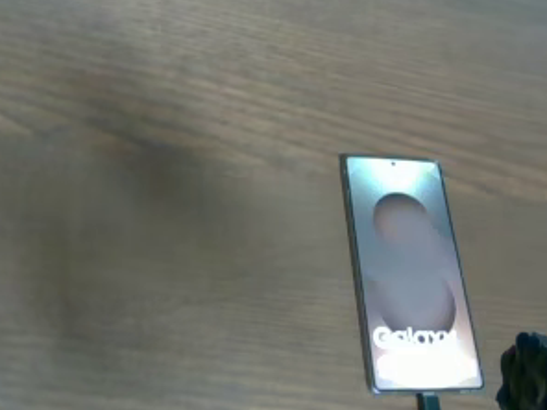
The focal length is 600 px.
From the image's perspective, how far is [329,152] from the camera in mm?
444

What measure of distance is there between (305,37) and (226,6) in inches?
2.71

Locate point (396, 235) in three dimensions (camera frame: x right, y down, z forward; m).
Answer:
(0.083, 0.020, 0.426)

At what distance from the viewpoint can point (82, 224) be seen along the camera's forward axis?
14.42 inches

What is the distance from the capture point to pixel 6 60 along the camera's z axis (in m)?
0.39

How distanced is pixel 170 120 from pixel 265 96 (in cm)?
7.6

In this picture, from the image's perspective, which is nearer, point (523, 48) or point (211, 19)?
point (211, 19)

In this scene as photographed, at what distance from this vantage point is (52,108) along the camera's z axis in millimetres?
388

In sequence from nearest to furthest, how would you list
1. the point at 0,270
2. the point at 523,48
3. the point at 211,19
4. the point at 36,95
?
the point at 0,270 < the point at 36,95 < the point at 211,19 < the point at 523,48

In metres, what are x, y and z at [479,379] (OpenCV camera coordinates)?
(0.131, 0.111, 0.407)

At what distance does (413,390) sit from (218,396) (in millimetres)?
123

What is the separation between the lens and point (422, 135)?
477 mm

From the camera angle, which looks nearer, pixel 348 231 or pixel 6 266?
pixel 6 266

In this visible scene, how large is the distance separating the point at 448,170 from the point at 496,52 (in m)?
0.14

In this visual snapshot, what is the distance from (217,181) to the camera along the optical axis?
407 millimetres

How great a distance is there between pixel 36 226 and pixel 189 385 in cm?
13.1

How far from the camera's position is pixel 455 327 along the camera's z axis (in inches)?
16.31

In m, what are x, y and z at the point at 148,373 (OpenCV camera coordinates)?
(-0.072, 0.096, 0.347)

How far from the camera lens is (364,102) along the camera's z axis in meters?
0.47

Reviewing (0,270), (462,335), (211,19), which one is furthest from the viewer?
(211,19)

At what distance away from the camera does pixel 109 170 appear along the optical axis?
385mm

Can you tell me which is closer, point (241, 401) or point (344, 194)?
point (241, 401)

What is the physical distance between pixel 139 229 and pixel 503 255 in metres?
0.27
